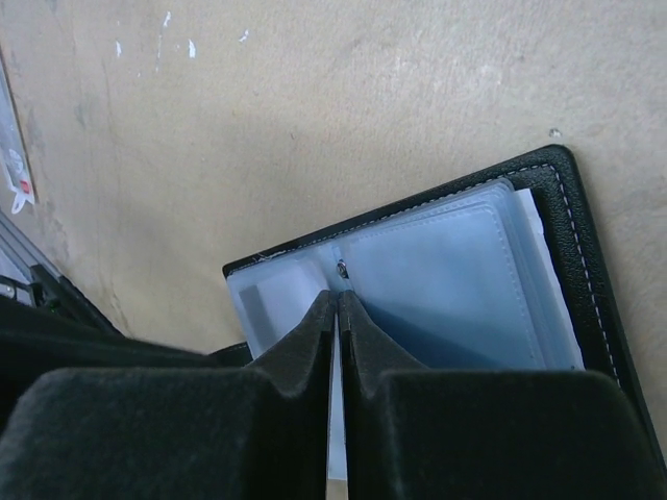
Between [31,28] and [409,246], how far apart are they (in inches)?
13.09

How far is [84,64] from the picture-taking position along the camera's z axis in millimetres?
249

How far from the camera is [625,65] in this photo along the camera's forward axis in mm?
83

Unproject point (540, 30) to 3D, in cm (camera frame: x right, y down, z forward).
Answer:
(4.5, -5.1, 9.1)

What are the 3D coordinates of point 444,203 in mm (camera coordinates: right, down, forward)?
(28, -14, 111)

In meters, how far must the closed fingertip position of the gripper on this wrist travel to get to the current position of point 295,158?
0.054

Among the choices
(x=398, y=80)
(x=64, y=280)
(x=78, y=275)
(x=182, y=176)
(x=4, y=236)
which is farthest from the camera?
(x=4, y=236)

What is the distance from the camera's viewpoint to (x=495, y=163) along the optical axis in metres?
0.106

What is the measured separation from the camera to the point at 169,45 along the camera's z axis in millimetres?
186

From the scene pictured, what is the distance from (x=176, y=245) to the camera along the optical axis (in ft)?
0.775

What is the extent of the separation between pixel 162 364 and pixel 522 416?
10.8cm

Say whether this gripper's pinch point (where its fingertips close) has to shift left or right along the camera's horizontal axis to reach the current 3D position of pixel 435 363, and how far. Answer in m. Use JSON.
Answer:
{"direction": "right", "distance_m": 0.030}

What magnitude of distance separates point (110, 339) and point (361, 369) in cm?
8.3

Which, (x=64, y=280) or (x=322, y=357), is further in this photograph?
(x=64, y=280)

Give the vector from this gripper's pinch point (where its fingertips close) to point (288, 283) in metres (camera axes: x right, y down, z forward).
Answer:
(-0.020, -0.004, 0.017)

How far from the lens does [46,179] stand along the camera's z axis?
36.9 centimetres

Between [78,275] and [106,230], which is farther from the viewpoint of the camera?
[78,275]

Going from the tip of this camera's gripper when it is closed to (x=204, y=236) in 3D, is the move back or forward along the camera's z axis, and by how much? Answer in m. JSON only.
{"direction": "forward", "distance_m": 0.063}

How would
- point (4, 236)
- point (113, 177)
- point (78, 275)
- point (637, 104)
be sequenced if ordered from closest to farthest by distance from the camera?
1. point (637, 104)
2. point (113, 177)
3. point (78, 275)
4. point (4, 236)

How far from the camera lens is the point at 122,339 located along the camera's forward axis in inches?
4.76

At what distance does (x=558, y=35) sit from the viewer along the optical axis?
0.089 metres

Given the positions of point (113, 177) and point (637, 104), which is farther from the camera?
point (113, 177)

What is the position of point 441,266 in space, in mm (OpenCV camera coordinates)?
(28, 3, 115)

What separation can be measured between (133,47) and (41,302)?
37.0 cm

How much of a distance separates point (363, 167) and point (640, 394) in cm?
9.7

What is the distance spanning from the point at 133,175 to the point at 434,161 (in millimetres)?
202

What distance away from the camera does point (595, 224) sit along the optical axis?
9.5 cm
